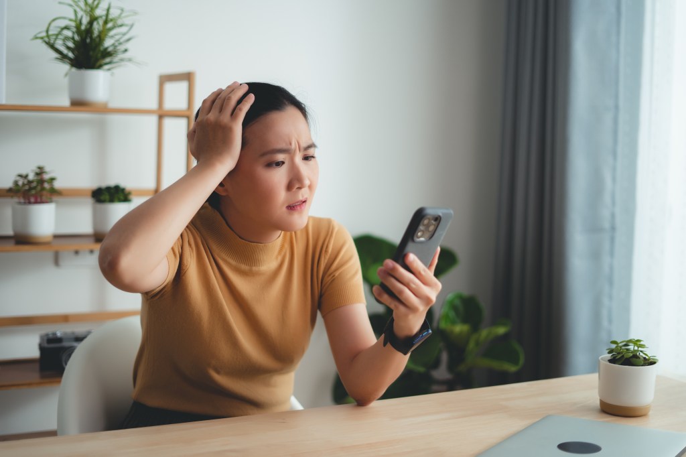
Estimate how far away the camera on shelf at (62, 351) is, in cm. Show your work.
Edges: (40, 334), (89, 334)
True span ≈ 15.8 cm
Apparent span = 89 − 40 = 49 px
Focal length ≈ 670 px
Depth = focal length × true span / apparent span = 670 × 15.8 / 49 = 216.0 cm
